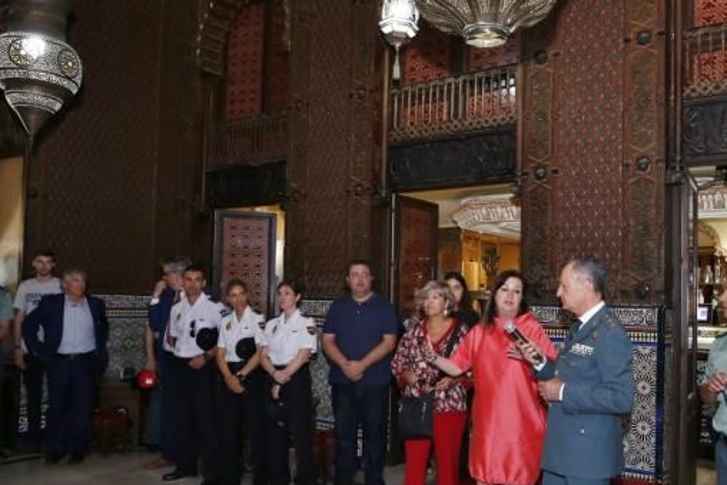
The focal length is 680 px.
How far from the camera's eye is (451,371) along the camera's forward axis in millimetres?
3955

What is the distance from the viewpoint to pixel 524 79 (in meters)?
6.19

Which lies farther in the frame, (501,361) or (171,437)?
(171,437)

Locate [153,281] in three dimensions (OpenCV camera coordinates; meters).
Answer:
(-2.66, 0.52, 9.10)

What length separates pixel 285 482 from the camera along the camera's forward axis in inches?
210

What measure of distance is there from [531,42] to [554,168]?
1.19 m

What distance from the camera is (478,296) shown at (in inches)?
444

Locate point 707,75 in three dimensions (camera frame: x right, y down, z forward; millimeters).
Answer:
(2757, -1332, 5301)

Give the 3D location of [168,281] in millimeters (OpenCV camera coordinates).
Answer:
(-1918, 404, 7031)

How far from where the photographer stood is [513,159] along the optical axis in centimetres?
627

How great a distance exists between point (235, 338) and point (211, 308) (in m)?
0.55

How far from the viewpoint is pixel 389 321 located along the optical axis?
5.45 meters

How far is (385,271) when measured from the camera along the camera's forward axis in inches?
282

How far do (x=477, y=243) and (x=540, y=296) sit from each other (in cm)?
767

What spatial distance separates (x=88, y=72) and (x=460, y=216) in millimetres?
5783

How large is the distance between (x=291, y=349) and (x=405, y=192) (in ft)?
8.12

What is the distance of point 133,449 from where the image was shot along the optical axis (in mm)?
7252

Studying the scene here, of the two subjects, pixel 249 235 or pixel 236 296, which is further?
pixel 249 235

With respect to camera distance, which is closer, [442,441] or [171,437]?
[442,441]

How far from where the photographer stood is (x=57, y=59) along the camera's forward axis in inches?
234

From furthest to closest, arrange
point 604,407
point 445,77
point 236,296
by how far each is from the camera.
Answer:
point 445,77, point 236,296, point 604,407

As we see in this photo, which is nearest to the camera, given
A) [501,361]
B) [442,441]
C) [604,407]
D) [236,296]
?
[604,407]

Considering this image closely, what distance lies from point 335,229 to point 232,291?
1.82 meters
